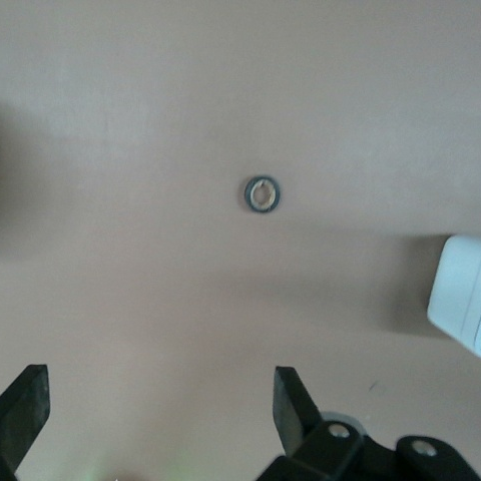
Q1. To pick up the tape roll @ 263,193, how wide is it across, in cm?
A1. 5.3

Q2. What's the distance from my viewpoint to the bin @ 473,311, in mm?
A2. 499

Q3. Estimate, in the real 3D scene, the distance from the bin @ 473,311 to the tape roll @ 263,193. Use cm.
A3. 31.5

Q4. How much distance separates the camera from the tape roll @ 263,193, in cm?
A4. 57.8

